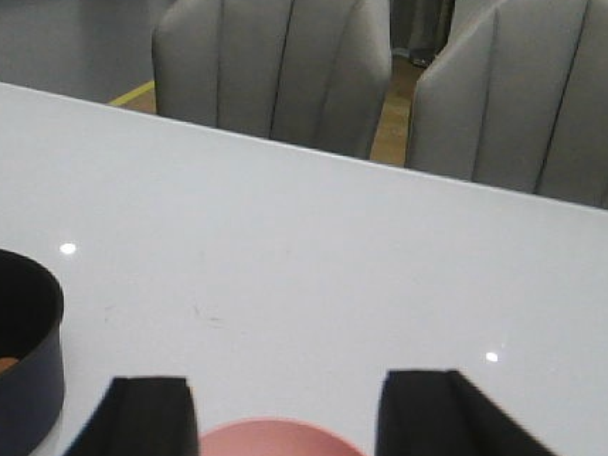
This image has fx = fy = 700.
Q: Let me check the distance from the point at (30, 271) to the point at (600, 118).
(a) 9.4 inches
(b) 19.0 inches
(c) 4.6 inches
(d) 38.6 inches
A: d
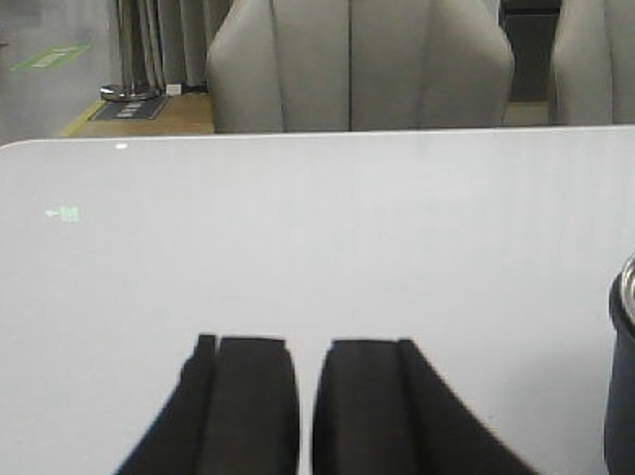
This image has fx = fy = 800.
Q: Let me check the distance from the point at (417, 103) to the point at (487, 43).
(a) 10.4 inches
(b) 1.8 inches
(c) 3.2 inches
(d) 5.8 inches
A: d
